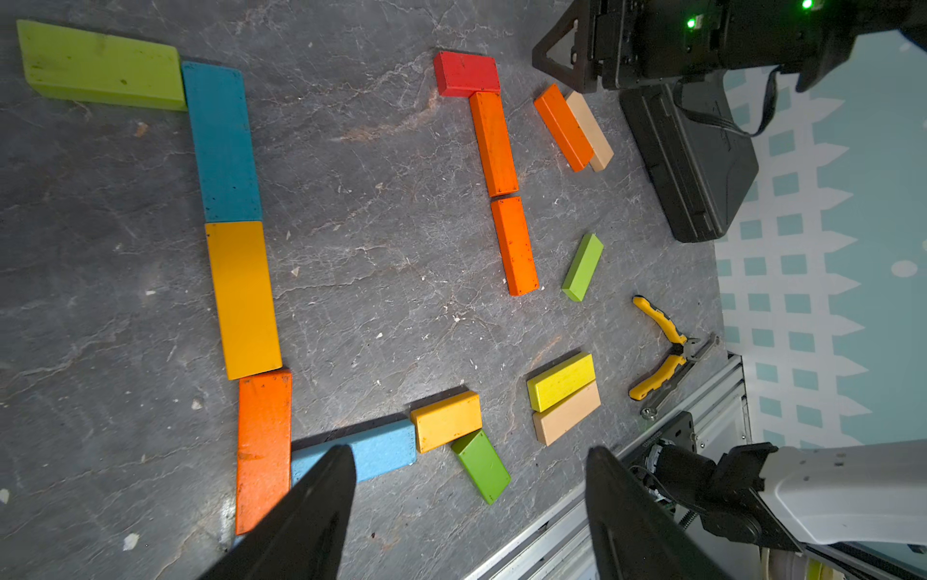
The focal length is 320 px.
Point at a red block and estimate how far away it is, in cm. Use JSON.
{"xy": [465, 73], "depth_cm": 29.2}
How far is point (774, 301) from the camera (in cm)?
54.5
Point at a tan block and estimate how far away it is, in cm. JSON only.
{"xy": [577, 105], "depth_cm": 37.4}
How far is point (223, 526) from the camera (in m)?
0.20
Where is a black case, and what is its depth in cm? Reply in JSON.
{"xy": [700, 162], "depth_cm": 41.8}
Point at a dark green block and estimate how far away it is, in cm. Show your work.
Pixel: (478, 456)
Edge pixels: (464, 435), (501, 492)
Span in the image = √((501 − 464)² + (492 − 435)²) = 68 px
Actual span ≈ 6.3 cm
Distance from the camera = focal length × actual span / span in the image = 320 × 6.3 / 68 = 29.6 cm
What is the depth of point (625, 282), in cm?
42.9
